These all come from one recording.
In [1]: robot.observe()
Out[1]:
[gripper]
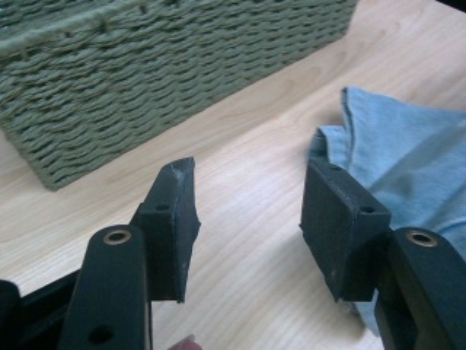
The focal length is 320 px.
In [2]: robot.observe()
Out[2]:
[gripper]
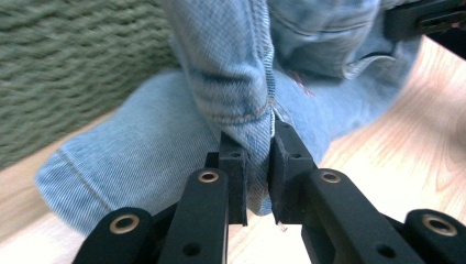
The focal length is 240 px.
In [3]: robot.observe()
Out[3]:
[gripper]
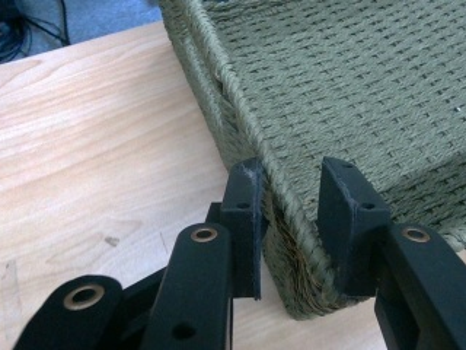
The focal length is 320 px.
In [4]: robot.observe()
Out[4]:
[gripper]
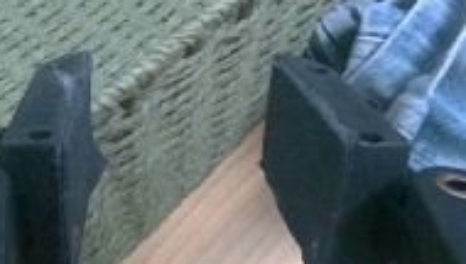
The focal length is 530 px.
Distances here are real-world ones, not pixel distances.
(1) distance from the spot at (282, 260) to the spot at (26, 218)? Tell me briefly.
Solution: Approximately 179 mm.
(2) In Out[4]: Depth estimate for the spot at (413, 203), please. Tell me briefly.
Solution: Roughly 78 mm.
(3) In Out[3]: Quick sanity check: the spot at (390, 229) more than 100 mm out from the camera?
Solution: no
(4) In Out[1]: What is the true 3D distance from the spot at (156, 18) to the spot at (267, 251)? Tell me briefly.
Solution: Approximately 177 mm.
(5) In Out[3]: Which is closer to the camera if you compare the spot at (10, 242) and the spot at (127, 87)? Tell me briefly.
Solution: Should be the spot at (10, 242).
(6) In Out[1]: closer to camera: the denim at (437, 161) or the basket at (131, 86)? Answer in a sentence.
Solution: The denim is closest.
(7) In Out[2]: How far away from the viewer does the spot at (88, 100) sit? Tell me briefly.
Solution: 180 mm.
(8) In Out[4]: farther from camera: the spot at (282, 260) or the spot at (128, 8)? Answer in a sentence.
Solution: The spot at (128, 8) is more distant.
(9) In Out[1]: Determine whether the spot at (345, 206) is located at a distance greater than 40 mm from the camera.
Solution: yes
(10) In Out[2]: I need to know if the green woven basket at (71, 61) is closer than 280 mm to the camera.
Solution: yes
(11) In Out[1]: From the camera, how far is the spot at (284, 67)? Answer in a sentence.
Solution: It's 356 mm away.
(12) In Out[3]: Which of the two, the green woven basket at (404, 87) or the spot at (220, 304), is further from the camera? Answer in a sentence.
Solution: My answer is the green woven basket at (404, 87).
